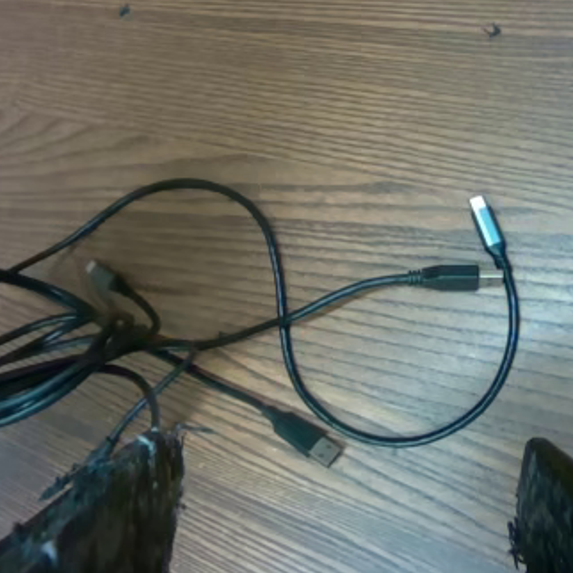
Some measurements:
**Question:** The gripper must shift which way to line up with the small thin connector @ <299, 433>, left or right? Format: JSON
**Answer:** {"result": "left"}

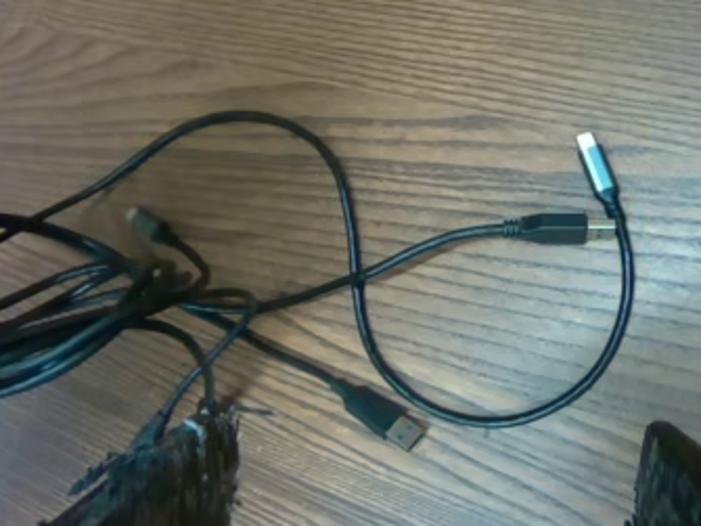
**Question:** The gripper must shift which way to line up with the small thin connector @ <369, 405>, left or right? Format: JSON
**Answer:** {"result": "left"}

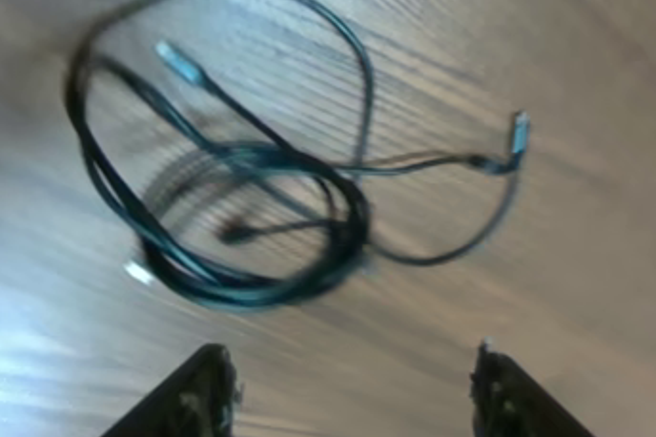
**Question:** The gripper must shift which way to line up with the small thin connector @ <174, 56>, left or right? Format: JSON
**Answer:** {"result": "left"}

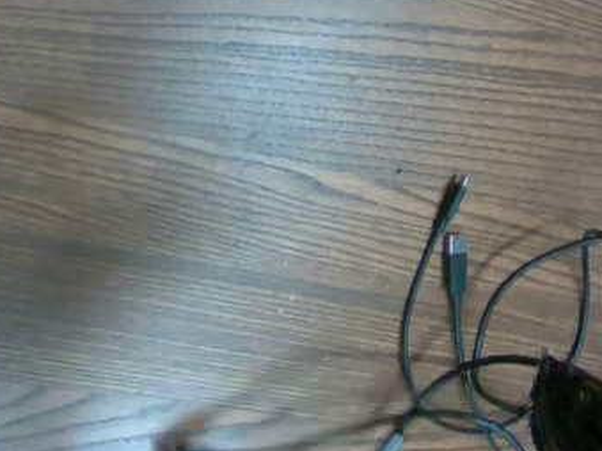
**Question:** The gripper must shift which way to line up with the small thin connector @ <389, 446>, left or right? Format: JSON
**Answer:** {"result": "right"}

